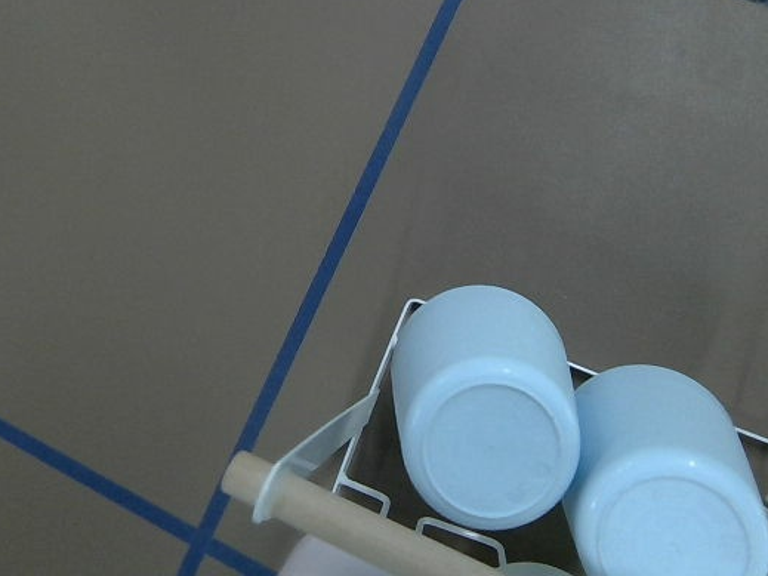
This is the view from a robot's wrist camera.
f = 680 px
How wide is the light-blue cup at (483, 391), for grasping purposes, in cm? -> 5.7 cm
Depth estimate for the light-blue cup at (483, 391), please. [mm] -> 217 mm
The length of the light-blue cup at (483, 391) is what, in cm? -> 8.9 cm
